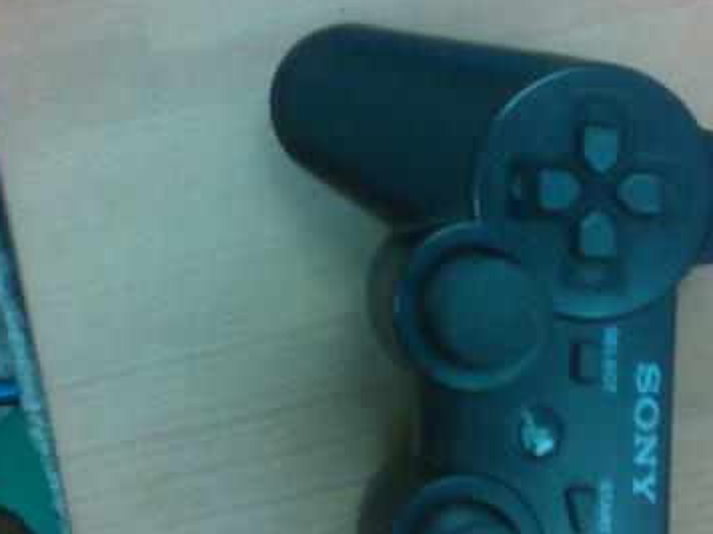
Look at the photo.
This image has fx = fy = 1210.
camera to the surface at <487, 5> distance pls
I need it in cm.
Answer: 22.2 cm.
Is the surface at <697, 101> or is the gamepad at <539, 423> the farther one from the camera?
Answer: The surface at <697, 101>.
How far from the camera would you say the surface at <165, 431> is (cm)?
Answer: 22.0 cm.
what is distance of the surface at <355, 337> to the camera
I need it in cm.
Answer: 22.1 cm.
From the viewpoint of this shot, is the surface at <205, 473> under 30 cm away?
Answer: Yes.
